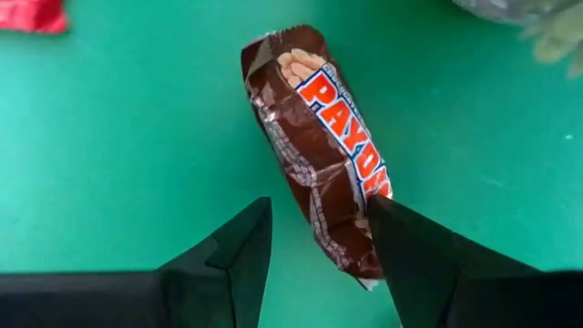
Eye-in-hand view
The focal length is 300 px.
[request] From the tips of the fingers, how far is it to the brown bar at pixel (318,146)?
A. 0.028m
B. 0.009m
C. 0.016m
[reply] A
